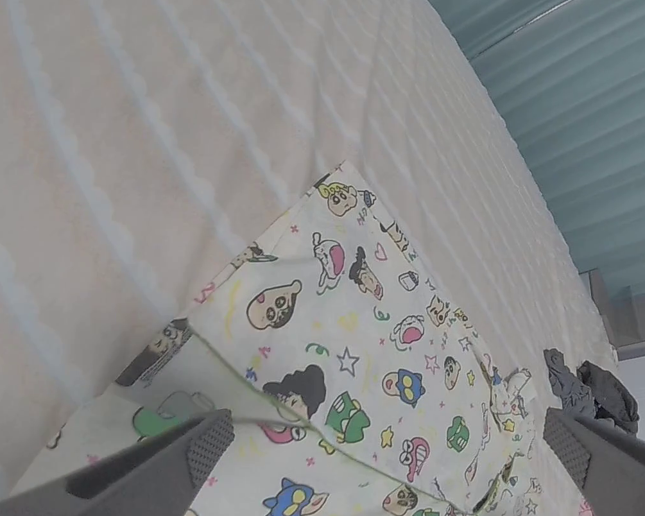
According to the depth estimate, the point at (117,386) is 7.5 inches from the camera.
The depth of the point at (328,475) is 9.8 inches.
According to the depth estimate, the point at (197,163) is 10.8 inches from the camera.
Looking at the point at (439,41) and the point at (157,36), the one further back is the point at (439,41).
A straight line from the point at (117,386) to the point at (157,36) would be 12.1 inches long.
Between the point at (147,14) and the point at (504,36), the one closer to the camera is the point at (147,14).
